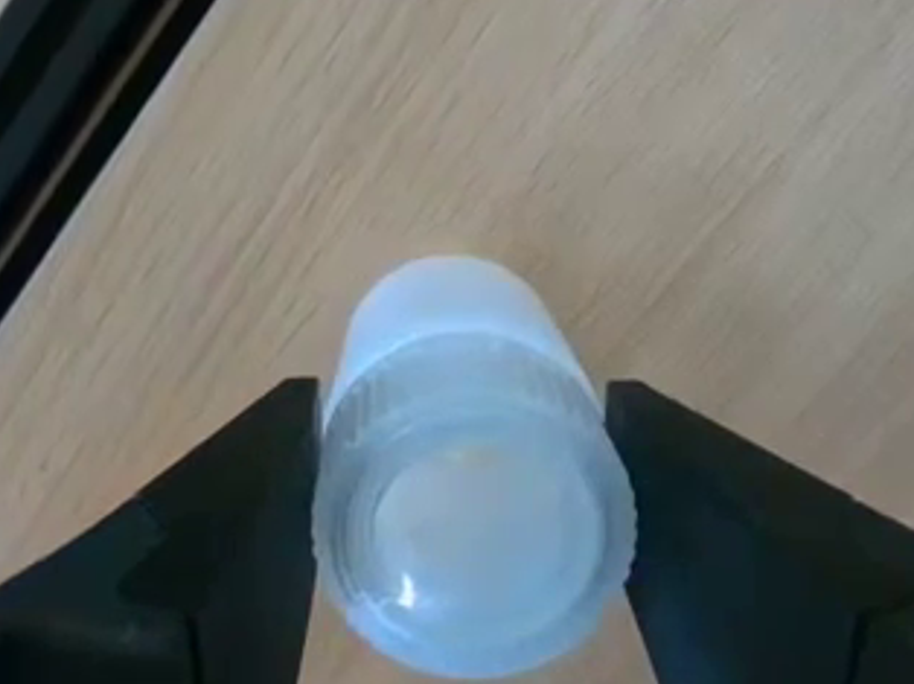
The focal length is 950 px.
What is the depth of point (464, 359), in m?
0.090
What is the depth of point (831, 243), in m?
0.153
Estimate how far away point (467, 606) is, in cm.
8.3
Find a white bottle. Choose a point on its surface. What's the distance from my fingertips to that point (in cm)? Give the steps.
Where the fingertips would meet: pixel (465, 421), depth ~ 11.0 cm
White bottle: pixel (475, 499), depth ~ 8.3 cm
Ahead = object depth - fingertip depth = 8.3 - 11.0 = -2.7 cm
Right of the fingertips ~ -0.2 cm
Down from the fingertips ~ 0.2 cm
Straight-line distance = sqrt(ahead**2 + right**2 + down**2) = sqrt((-2.7)**2 + (-0.2)**2 + 0.2**2) = 2.7 cm
